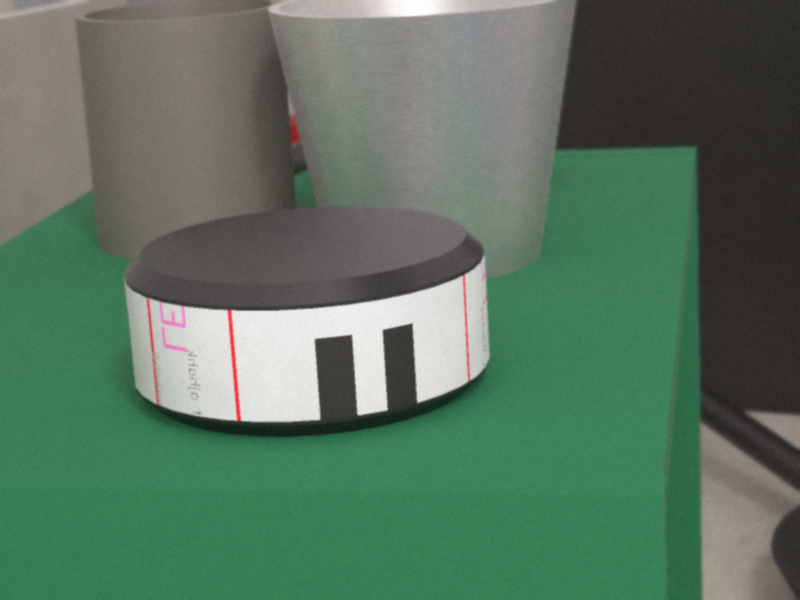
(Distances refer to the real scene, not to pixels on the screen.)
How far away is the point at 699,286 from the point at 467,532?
97.1 centimetres

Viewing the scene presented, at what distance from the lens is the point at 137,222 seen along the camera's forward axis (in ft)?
1.823

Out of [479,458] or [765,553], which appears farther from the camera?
[765,553]

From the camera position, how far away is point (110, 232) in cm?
56.5

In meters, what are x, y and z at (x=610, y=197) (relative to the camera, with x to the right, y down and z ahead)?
(0.073, -0.035, 0.609)

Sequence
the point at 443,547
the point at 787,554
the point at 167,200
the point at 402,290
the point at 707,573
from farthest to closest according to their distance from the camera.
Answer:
1. the point at 707,573
2. the point at 787,554
3. the point at 167,200
4. the point at 402,290
5. the point at 443,547

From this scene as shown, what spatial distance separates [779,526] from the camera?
3.226ft

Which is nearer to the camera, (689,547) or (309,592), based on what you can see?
(309,592)

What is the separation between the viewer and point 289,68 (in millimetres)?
507

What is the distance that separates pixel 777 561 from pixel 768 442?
0.158 metres

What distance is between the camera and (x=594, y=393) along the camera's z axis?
1.327 ft

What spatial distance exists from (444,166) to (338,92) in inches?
1.42

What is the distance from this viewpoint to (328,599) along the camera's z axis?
359 millimetres

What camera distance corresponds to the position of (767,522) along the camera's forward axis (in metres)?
1.104

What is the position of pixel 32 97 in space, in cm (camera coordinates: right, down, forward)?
(-28.1, -15.5, 134.4)

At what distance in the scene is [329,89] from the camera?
1.620 ft

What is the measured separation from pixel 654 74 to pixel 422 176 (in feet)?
2.639
